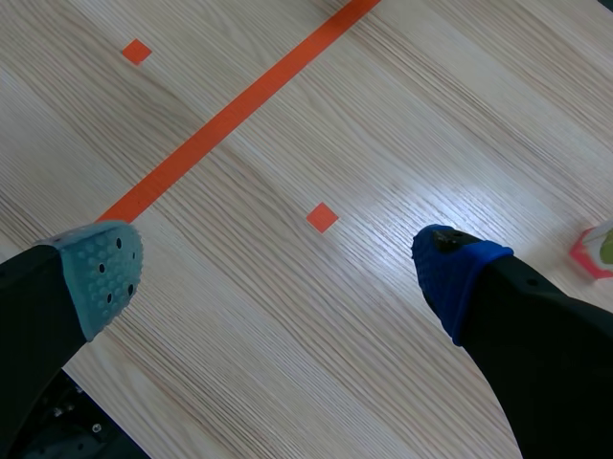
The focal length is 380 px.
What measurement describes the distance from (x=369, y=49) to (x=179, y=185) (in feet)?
0.718

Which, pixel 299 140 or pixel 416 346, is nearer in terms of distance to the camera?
pixel 416 346

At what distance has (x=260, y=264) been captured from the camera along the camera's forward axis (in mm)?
293

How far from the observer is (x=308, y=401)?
10.74 inches

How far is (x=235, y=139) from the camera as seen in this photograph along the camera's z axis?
0.317m

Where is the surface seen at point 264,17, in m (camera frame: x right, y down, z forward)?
(-0.045, -0.199, 0.351)

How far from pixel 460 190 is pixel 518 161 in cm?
6.9

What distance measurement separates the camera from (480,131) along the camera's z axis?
34.7cm

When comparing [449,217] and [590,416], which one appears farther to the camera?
[449,217]

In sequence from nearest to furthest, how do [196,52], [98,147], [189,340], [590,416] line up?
[590,416] → [189,340] → [98,147] → [196,52]

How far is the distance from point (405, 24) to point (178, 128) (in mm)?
243

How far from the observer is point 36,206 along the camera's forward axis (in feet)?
0.932

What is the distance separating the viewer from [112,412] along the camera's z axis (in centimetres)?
25.6

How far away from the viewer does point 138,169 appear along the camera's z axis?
301 millimetres

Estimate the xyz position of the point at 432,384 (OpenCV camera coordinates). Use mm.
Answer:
(92, 121, 286)

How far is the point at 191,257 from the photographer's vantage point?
289 mm

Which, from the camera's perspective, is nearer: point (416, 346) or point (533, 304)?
point (533, 304)

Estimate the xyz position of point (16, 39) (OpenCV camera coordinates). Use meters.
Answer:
(-0.252, -0.161, 0.316)

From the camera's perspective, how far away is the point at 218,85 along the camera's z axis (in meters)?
0.328

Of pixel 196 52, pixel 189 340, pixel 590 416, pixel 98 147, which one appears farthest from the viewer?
pixel 196 52

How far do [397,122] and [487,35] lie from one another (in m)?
0.147

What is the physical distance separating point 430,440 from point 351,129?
0.845ft

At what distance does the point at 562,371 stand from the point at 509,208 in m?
0.297
